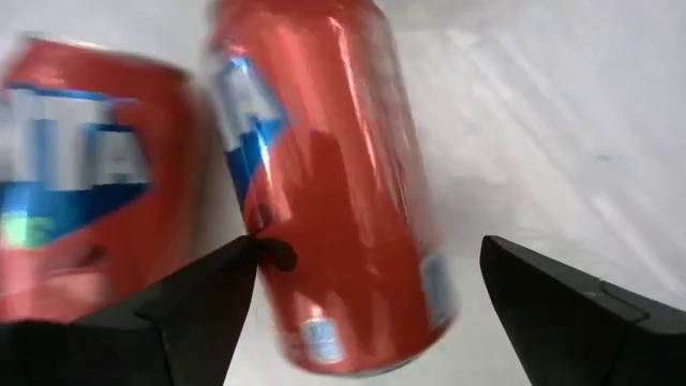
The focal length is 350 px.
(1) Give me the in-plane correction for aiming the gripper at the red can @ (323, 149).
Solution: 2 centimeters to the left and 3 centimeters up
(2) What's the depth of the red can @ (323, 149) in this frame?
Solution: Approximately 9 centimeters
